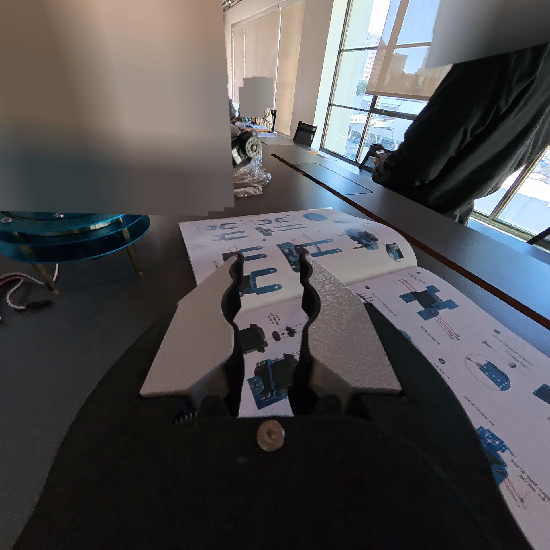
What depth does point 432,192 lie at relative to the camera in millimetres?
794

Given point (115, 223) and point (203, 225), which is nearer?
point (115, 223)

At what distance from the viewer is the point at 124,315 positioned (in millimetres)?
208

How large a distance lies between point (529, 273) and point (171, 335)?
0.475m

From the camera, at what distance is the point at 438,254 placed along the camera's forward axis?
354mm

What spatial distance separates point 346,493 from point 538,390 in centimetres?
25.5

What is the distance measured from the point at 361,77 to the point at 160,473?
5460mm

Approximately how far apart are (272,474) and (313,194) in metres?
0.519

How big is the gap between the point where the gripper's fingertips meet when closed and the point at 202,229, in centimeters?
21.0

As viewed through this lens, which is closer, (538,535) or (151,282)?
(538,535)

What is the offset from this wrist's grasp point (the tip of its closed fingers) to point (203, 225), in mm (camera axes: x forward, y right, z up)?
(193, -106, 60)

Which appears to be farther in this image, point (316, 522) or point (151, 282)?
point (151, 282)

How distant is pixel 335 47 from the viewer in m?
4.179

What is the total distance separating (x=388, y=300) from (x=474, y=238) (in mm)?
295

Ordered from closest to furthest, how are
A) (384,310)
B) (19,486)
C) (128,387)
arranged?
1. (128,387)
2. (19,486)
3. (384,310)

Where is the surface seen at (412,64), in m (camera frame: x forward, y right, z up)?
(3.182, 1.898, 2.909)

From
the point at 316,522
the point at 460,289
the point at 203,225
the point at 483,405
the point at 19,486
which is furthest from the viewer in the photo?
the point at 203,225

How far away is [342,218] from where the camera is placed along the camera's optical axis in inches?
15.44

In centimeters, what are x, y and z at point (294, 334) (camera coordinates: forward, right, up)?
(20.6, 1.8, -5.3)

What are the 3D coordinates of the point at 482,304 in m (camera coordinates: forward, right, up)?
(0.268, 0.242, -0.034)

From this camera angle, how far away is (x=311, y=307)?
0.101 m

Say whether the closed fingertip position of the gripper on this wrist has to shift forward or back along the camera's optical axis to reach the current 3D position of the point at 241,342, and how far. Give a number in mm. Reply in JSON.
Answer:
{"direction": "forward", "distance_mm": 42}

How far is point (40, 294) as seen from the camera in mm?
216

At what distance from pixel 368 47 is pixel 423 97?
1.520 m

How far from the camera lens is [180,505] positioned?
41 mm

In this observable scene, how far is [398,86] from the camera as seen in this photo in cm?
341.2

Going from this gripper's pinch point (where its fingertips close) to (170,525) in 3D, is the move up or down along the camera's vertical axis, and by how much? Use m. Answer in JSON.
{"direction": "down", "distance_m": 0.055}
